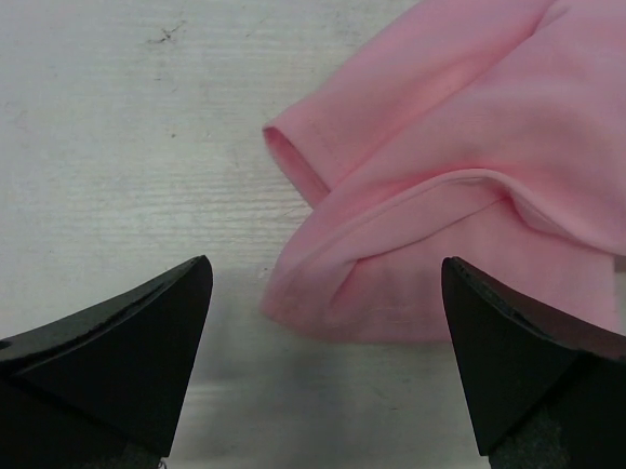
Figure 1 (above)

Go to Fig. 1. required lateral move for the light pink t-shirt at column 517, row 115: right
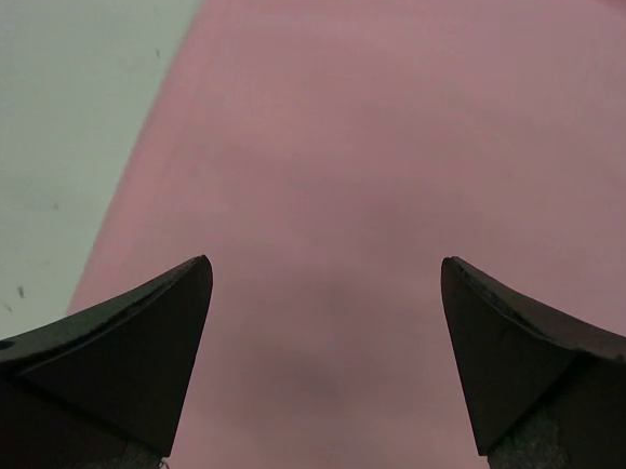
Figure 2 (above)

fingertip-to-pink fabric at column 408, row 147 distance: 15.2 cm
